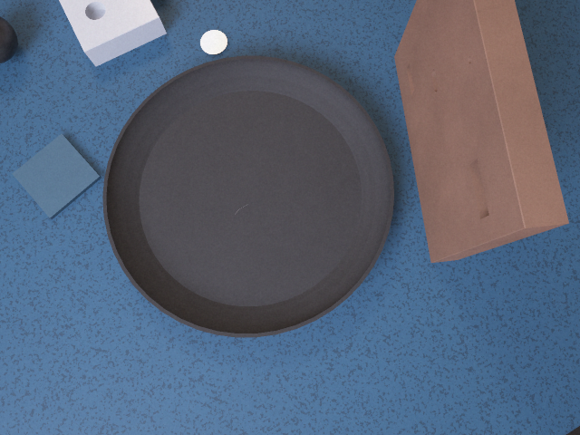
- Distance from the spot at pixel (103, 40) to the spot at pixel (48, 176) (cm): 12.7 centimetres
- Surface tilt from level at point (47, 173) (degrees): 0°
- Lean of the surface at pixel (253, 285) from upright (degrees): 90°
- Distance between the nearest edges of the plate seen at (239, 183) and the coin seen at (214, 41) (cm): 2.8 centimetres
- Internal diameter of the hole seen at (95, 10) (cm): 1.8 centimetres
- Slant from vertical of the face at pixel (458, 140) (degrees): 0°
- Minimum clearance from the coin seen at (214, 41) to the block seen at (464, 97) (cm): 15.3 centimetres
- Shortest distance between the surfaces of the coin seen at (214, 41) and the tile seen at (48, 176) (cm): 14.3 centimetres
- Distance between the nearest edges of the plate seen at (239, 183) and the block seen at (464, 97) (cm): 2.5 centimetres
